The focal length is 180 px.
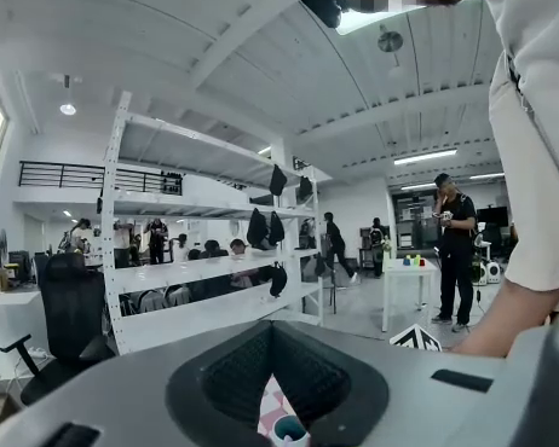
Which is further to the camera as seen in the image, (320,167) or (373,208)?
(373,208)

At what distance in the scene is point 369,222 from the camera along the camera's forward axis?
4.488 m

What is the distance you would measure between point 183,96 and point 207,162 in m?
0.775

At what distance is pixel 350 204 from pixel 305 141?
8.555 ft

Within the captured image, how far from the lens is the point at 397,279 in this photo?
3448 mm

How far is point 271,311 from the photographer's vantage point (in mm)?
1330

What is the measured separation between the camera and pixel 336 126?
2.374 m

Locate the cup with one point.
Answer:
[287,437]

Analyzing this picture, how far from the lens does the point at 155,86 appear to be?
1166 mm

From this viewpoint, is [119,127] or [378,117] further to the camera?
[378,117]

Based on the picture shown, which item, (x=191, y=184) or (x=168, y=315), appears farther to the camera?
(x=191, y=184)

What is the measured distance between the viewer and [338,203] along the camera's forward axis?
189.91 inches

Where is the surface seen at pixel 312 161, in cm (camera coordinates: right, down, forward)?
(62.6, -117.4, 331.1)

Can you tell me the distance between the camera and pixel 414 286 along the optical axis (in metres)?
2.853

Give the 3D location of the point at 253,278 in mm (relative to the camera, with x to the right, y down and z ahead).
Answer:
(-361, 767, 2443)

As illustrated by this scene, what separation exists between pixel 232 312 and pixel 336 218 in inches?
163.55

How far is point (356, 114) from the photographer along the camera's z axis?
217.9cm

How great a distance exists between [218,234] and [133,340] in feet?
13.715
